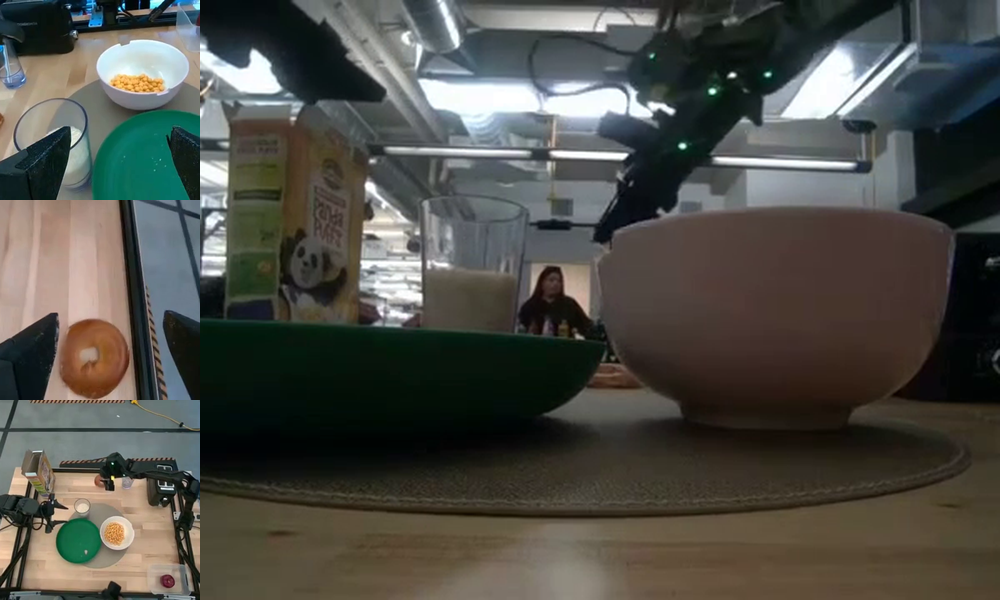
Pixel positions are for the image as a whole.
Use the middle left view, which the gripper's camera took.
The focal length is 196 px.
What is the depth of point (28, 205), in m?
0.329
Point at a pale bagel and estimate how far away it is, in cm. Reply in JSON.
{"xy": [94, 358], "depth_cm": 25.5}
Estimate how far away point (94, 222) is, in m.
0.371
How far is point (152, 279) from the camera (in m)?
1.608
